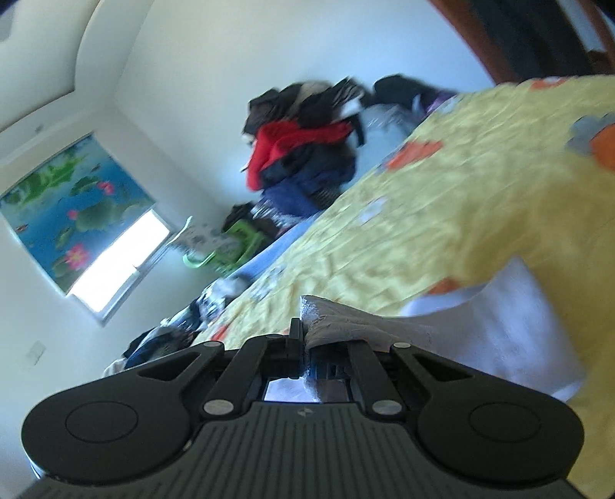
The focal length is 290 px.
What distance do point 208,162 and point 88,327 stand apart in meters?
1.801

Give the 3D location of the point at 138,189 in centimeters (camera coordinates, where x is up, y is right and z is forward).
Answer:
(62.8, -153.3, 229.8)

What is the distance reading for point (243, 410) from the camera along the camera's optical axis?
5.6 centimetres

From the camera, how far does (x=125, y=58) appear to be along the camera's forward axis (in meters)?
1.937

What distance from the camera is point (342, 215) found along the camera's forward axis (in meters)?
0.504

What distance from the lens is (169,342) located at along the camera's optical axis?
2.516ft

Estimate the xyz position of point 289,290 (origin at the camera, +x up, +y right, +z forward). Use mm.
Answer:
(-54, -22, 452)

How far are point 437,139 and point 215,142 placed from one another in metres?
2.317

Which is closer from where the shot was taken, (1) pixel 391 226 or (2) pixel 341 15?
(1) pixel 391 226

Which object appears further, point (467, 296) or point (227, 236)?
point (227, 236)

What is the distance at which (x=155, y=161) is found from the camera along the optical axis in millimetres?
2521

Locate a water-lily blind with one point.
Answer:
(69, 200)

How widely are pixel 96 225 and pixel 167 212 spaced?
0.702 meters

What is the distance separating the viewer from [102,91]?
2.043 meters

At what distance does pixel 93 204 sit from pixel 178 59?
1451 millimetres

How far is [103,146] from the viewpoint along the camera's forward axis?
7.101 feet

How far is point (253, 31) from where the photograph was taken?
5.073 ft

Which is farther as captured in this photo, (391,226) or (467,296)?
(391,226)
